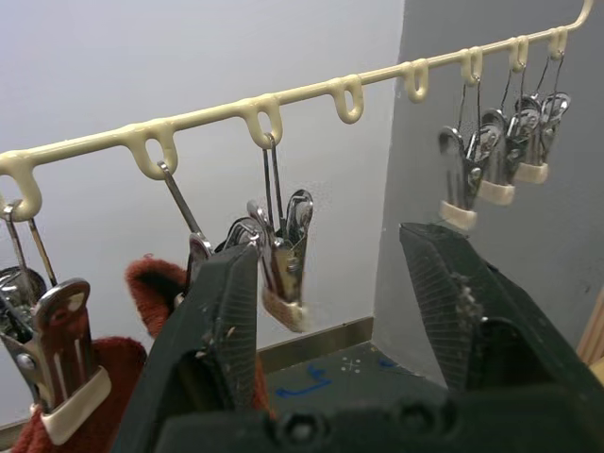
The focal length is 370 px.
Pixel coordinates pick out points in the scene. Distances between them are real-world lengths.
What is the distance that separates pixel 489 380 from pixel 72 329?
0.112m

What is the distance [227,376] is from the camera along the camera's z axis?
7.0 cm

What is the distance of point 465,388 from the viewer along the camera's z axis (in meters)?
0.068

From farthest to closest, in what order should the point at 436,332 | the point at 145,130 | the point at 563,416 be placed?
the point at 145,130, the point at 436,332, the point at 563,416

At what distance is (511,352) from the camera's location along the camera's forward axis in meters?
0.065

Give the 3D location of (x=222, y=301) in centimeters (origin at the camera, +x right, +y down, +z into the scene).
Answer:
(-1.6, 1.5, 7.4)

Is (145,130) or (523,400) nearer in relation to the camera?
(523,400)

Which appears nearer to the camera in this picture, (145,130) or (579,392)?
(579,392)

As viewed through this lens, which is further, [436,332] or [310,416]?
[436,332]

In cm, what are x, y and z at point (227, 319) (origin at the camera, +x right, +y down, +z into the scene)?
(-1.5, 1.8, 7.3)

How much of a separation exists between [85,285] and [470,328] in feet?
0.401

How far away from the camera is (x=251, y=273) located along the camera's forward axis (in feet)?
0.312

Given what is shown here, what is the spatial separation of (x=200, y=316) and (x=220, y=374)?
1.1 cm

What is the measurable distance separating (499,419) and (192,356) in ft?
0.158

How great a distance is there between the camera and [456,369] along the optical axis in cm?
7.3

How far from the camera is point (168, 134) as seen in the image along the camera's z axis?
0.456ft

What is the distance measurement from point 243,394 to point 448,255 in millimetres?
51

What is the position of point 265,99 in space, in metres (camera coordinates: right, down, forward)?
(-0.016, -0.050, 0.148)

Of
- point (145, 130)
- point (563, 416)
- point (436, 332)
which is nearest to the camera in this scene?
point (563, 416)

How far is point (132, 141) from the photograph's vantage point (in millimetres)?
132

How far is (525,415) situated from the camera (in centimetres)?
5.0

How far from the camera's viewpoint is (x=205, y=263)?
0.286 ft

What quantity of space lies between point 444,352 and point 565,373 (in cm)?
2.2
